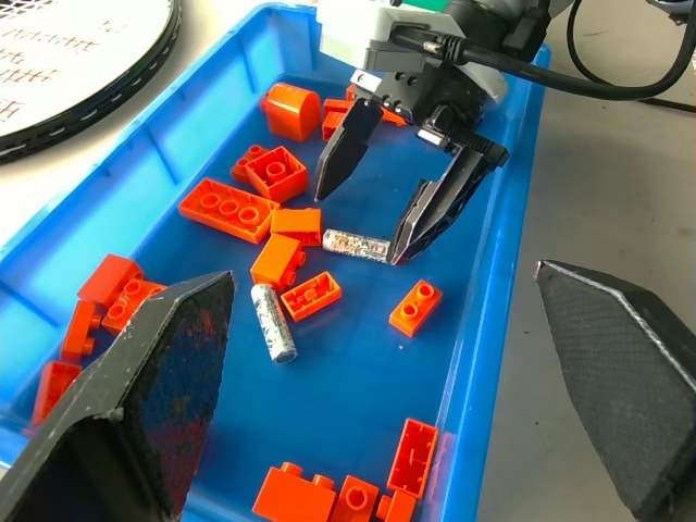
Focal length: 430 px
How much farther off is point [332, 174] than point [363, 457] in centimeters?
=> 7.7 centimeters.
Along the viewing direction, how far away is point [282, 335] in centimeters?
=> 21.9 centimeters.
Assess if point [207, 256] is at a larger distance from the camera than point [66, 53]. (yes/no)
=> No.
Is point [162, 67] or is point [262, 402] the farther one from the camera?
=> Point [162, 67].
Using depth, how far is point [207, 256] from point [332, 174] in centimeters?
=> 9.3 centimeters.
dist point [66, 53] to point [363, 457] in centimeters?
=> 45.4 centimeters.
